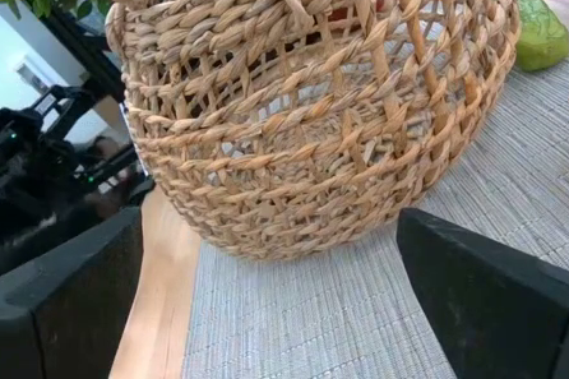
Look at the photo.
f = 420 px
[INFO] TCP correction for the basket at column 313, row 41: 3 cm to the right / 4 cm up
[INFO] fingertips to the basket at column 313, row 41 along approach axis: 11 cm
